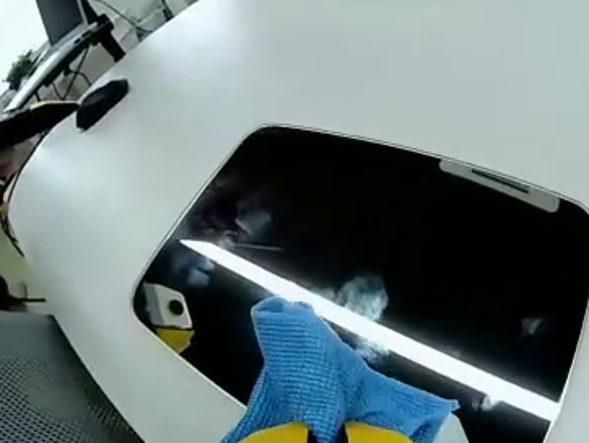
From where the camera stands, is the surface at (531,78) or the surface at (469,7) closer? the surface at (531,78)
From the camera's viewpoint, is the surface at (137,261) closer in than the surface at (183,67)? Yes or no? yes
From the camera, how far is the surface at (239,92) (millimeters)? 303 millimeters
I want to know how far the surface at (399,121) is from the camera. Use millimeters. 209 millimeters
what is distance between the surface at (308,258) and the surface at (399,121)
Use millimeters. 111 millimeters
